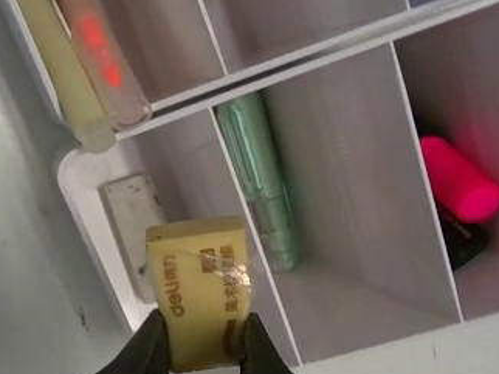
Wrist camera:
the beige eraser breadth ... 22 mm
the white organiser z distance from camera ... 185 mm
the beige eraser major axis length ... 33 mm
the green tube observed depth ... 265 mm
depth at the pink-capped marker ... 215 mm
